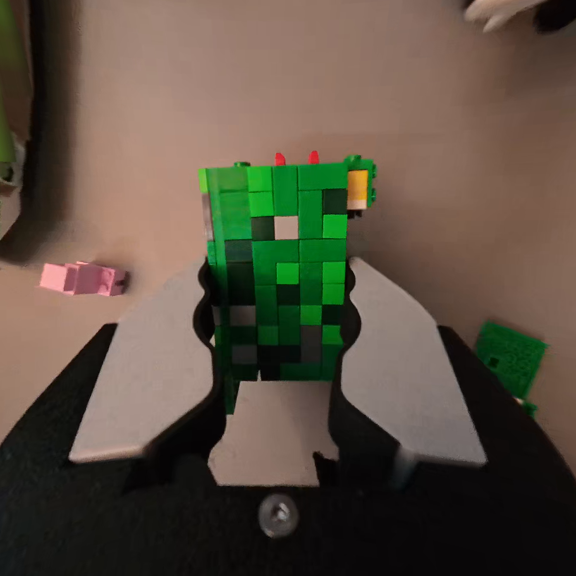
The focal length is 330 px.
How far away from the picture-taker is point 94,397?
2.74 inches

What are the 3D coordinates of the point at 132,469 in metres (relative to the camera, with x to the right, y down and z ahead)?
(-0.028, 0.033, 0.059)

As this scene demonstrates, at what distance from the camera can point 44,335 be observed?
0.206 meters

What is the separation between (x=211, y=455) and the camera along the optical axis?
20.3 centimetres

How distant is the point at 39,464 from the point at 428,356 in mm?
84

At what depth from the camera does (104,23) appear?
198 millimetres

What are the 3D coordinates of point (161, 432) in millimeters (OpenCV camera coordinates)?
(-25, 28, 64)

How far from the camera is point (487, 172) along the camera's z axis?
7.52 inches

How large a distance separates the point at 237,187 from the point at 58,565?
9.6cm

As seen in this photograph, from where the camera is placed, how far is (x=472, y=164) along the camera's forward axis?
19.1 cm

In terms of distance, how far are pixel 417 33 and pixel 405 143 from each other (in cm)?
6.2

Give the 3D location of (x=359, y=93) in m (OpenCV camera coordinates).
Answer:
(0.040, -0.113, 0.193)

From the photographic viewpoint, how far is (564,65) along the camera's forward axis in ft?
0.613

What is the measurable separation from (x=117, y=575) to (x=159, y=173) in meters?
0.199

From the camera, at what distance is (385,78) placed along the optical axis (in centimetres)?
19.2

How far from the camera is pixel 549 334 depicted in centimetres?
19.2
